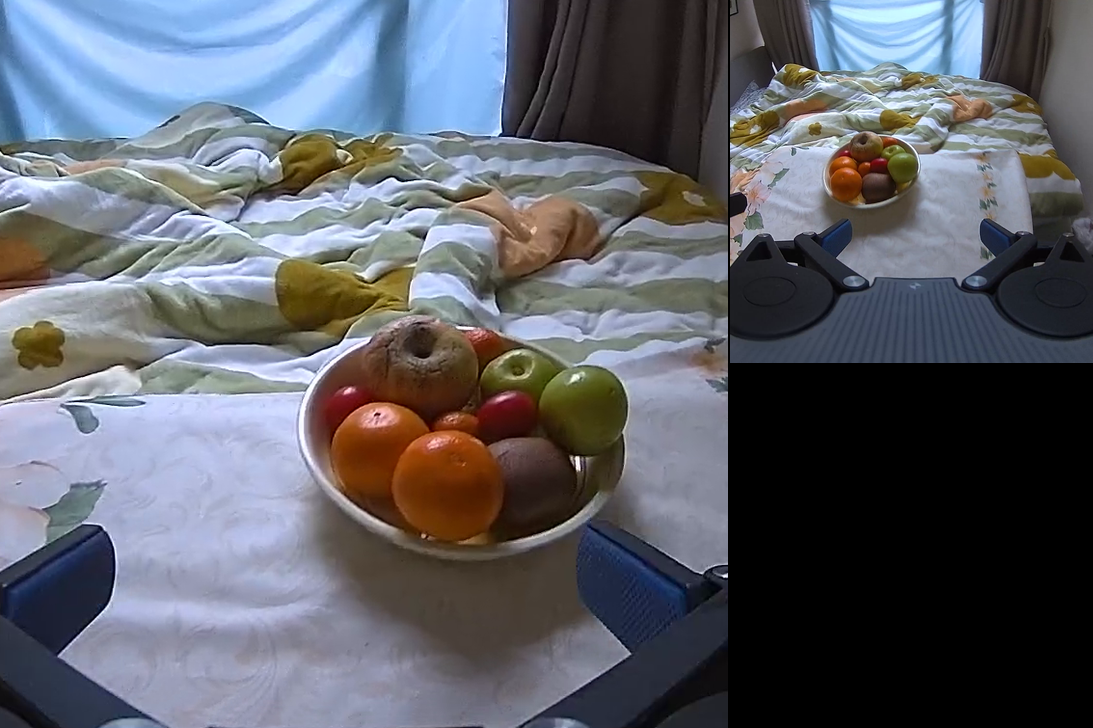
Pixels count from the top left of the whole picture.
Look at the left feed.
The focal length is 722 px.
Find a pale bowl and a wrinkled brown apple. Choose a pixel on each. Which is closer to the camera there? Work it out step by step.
Pale bowl: pixel (601, 495), depth: about 38.5 cm
Wrinkled brown apple: pixel (420, 365), depth: about 43.3 cm
Depths: 38.5 < 43.3
Closer: pale bowl
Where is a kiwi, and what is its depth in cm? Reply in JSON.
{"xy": [533, 485], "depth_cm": 38.3}
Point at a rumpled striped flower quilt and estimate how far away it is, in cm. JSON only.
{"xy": [114, 263], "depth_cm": 97.1}
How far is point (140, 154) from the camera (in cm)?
125.8
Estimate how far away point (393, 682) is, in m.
0.331
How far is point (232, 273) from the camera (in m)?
0.894
